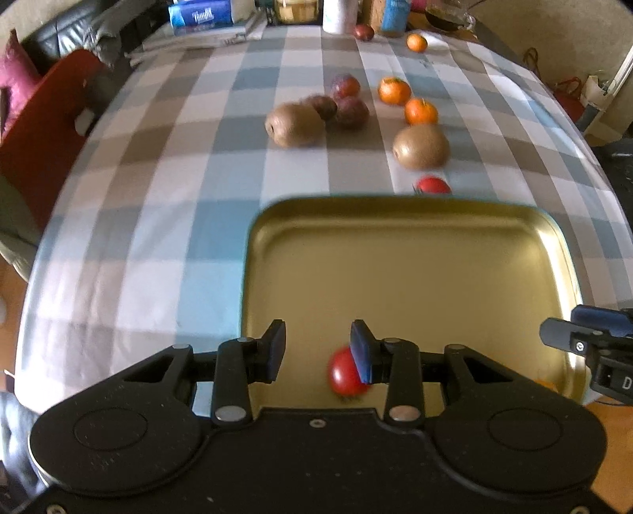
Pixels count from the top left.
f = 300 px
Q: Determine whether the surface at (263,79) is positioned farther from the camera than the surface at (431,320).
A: Yes.
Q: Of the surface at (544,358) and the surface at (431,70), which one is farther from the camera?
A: The surface at (431,70).
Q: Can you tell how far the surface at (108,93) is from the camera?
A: 41 centimeters.
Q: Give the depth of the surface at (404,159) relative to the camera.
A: 27 centimeters.
